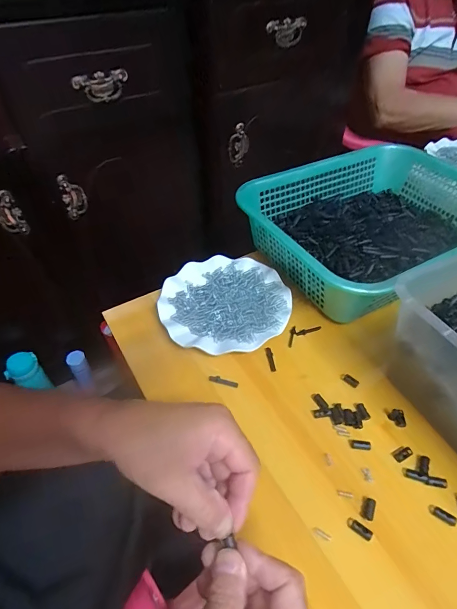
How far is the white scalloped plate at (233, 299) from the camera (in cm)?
52.6
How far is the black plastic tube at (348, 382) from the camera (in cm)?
44.8
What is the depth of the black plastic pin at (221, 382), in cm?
45.0
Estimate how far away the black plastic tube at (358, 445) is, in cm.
39.1
